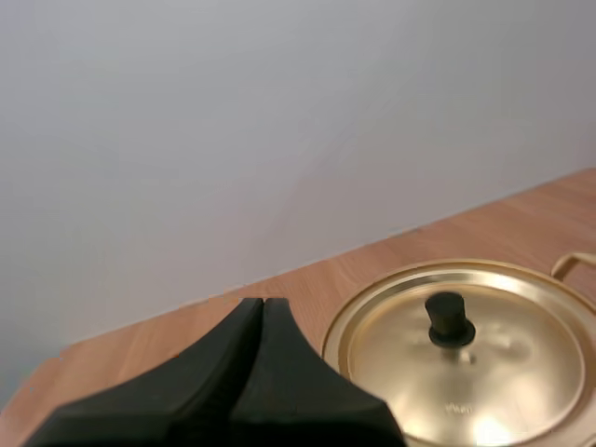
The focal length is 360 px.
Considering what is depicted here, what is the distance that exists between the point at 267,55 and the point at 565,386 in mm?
407

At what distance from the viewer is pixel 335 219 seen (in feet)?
1.653

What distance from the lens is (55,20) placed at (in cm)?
37.7

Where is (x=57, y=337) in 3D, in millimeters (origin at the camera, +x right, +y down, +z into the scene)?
(-347, 161, 503)

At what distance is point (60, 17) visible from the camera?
1.235 ft

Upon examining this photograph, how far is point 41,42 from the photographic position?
382mm

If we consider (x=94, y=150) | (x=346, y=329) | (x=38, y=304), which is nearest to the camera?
(x=346, y=329)

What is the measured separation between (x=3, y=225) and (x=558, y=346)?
1.872 feet

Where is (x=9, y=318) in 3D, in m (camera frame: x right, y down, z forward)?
(-0.397, 0.129, 0.483)

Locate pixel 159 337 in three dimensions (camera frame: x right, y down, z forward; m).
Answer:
(-0.181, 0.144, 0.451)

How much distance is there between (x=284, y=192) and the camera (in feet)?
1.578

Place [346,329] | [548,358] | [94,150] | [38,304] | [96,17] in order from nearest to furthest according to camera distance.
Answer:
[548,358], [346,329], [96,17], [94,150], [38,304]

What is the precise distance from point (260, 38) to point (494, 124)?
0.328 m

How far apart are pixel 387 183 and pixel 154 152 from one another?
0.305 metres

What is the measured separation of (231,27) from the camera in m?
0.406

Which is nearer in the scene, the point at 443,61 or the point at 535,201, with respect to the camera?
the point at 443,61

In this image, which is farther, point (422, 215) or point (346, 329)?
point (422, 215)

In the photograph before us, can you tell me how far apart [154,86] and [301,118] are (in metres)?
0.175

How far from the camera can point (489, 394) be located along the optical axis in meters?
0.185

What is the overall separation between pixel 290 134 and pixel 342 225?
0.145 m

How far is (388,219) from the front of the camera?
0.515m

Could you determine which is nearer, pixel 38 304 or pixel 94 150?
pixel 94 150

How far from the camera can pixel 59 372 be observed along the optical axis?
445 millimetres
